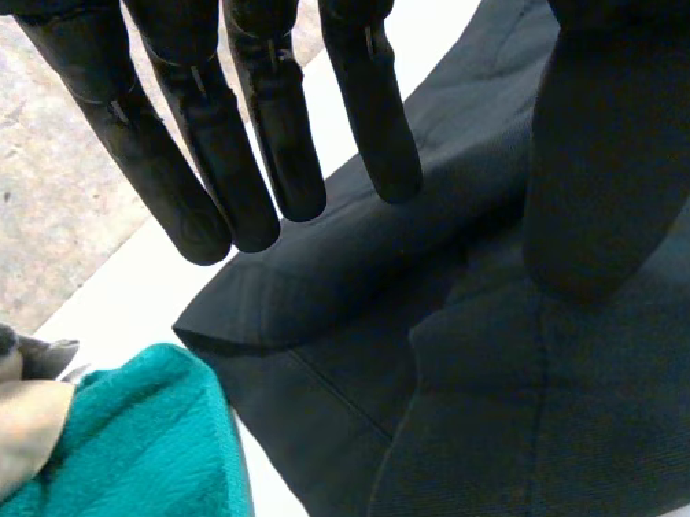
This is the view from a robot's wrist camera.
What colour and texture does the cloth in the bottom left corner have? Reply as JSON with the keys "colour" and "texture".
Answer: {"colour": "teal", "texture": "fuzzy"}
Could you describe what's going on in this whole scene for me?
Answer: A black robotic hand with its fingers extended hovers over a dark piece of fabric on a white surface. A teal cloth and some beige and grey material sit at the lower left. A mottled, pale floor shows at the upper left.
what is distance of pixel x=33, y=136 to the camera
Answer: 479 millimeters
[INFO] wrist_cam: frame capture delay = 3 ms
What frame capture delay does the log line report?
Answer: The log line reports a frame capture delay of 3 ms.
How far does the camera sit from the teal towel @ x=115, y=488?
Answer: 212 millimeters
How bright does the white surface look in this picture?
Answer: Very bright, almost washed out
